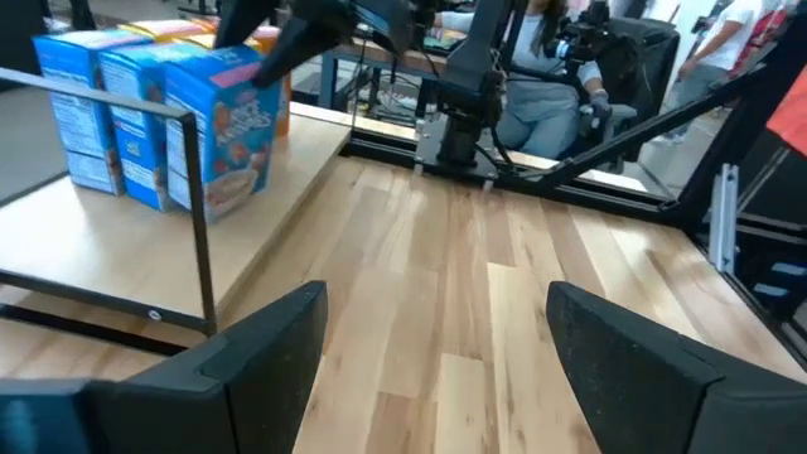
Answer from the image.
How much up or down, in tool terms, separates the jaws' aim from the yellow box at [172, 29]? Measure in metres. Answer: up 0.103 m
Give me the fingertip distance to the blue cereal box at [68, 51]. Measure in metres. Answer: 0.344 m
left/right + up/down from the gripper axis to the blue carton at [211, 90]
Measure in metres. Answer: left 0.148 m, then up 0.051 m
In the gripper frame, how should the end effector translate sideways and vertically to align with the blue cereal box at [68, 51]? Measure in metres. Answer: left 0.253 m, then up 0.078 m
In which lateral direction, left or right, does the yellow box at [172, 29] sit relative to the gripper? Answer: left
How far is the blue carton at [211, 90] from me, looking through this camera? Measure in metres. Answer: 0.286 m
